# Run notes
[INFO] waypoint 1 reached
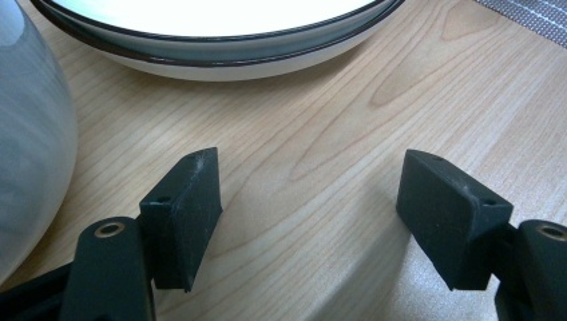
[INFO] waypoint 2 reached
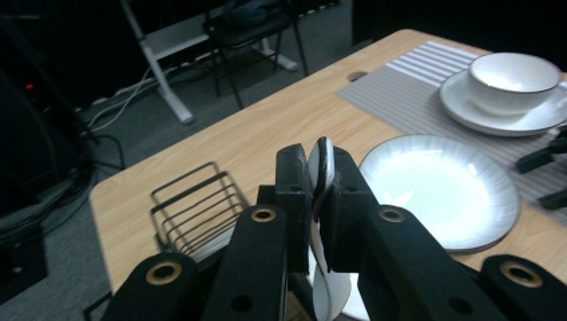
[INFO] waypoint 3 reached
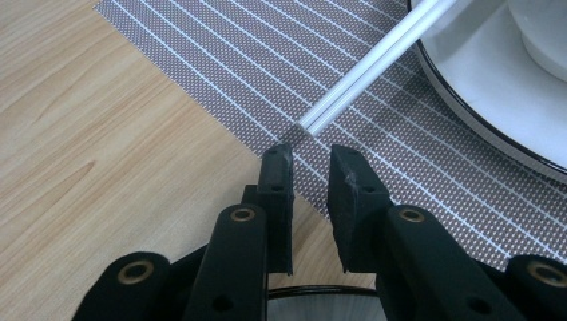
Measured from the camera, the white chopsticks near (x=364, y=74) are 11.9 centimeters away.
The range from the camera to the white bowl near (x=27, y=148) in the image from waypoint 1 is 6.2 centimeters.
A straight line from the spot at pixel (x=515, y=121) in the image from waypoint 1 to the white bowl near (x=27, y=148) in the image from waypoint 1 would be 16.6 centimeters long.
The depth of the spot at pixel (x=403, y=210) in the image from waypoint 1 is 10.0 centimeters.
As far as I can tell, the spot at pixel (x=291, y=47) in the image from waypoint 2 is 211.9 centimeters from the camera.
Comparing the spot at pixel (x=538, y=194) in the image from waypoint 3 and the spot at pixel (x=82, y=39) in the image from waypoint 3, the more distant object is the spot at pixel (x=82, y=39) in the image from waypoint 3.
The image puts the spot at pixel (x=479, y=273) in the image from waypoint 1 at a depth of 6.6 centimeters.
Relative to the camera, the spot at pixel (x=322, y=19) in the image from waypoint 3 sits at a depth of 17.1 centimeters.
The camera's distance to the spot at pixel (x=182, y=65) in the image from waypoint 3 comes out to 16.5 centimeters.
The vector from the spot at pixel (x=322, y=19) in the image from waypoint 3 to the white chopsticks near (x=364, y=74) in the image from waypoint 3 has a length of 7.1 centimeters.
